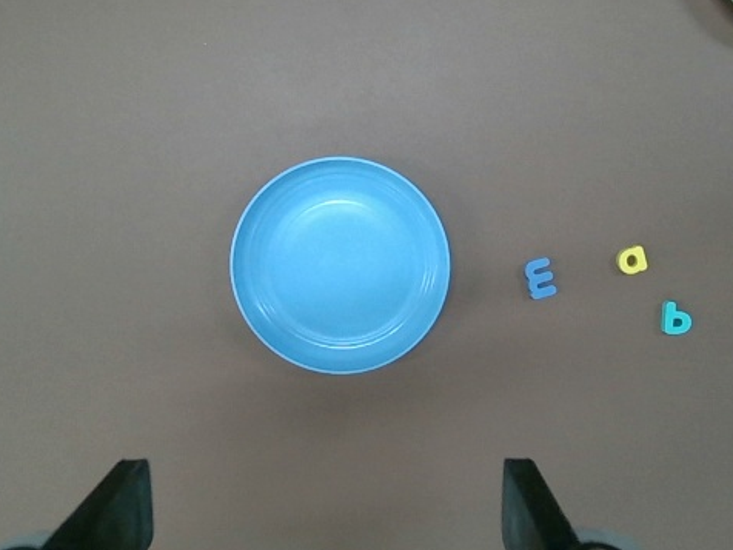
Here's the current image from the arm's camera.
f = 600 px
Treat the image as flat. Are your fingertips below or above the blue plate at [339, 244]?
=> Below.
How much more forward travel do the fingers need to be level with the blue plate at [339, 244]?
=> Around 0.392 metres.
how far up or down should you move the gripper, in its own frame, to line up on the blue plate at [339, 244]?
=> Up: 0.030 metres.
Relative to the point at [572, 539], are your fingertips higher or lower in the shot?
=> Higher.
